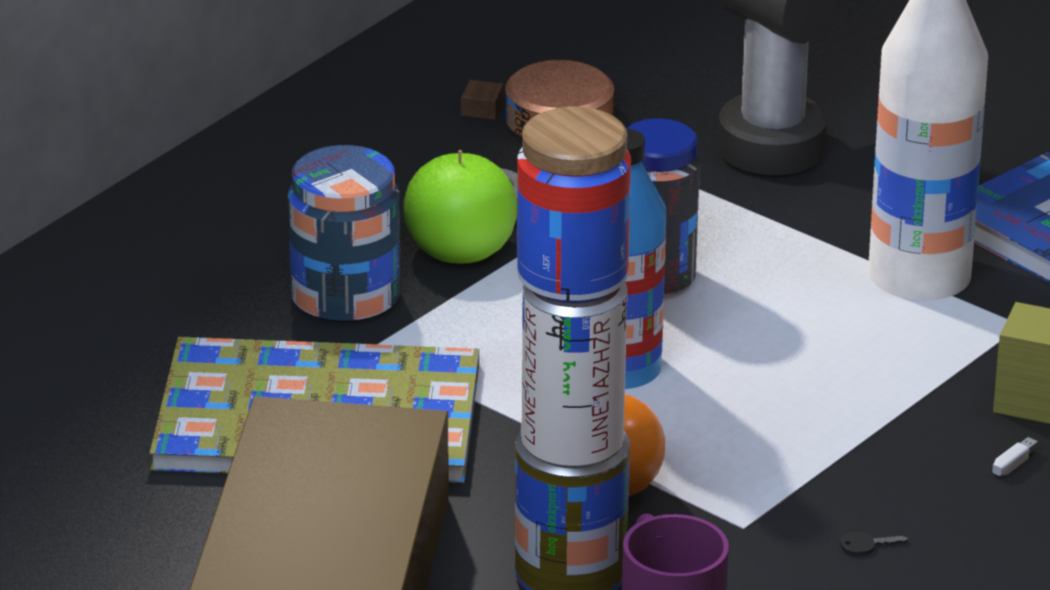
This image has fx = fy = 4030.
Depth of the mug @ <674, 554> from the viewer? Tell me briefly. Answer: Maybe 259 cm.
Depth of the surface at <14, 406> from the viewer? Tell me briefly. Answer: Maybe 284 cm.
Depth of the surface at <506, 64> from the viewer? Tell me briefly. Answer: Maybe 326 cm.
